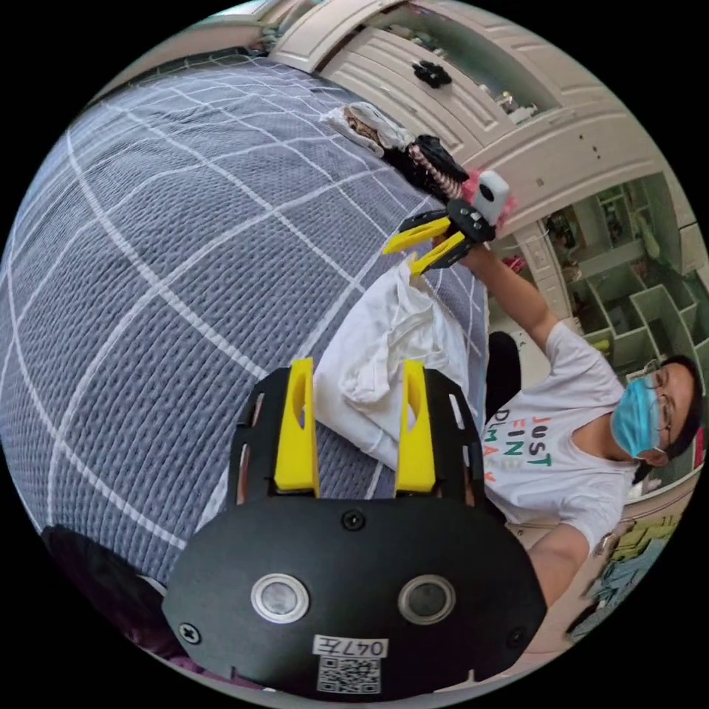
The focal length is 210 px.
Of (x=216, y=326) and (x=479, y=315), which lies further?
(x=479, y=315)

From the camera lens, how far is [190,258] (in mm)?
178

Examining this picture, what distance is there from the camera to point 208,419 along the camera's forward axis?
0.164 meters

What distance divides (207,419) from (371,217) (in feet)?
1.600

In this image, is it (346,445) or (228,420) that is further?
(346,445)

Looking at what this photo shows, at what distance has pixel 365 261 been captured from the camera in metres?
0.357

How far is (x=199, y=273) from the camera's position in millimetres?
185

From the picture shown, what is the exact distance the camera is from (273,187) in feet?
0.881

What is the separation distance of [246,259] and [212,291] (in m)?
0.063

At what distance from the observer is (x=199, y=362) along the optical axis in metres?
0.170

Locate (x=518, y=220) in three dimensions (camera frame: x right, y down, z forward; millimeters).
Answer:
(994, -853, 862)

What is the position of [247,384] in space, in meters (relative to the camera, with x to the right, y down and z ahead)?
(-0.114, 0.026, 0.197)

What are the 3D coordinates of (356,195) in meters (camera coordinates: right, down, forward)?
(-0.001, -0.384, 0.397)

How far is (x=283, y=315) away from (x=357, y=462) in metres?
0.209

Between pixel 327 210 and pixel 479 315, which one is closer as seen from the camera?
pixel 327 210

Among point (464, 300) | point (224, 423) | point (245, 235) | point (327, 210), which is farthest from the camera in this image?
point (464, 300)

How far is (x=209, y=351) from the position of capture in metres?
0.179

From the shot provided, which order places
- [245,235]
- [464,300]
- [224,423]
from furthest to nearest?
[464,300] > [245,235] > [224,423]

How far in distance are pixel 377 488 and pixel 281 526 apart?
26.0 cm

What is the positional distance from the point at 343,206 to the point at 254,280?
276 millimetres

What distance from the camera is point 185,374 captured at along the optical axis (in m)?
0.159

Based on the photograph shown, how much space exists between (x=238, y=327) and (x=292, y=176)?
0.334 m

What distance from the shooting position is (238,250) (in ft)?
0.713
